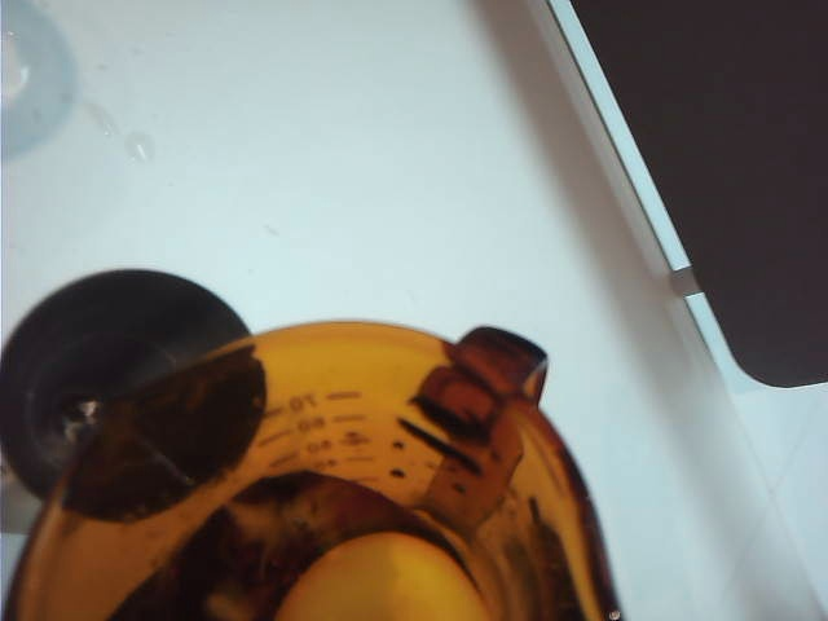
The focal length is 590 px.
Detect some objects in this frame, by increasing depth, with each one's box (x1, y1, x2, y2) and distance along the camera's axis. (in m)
- black round object: [0, 270, 250, 497]; 0.098 m
- black flat panel: [572, 0, 828, 386]; 0.411 m

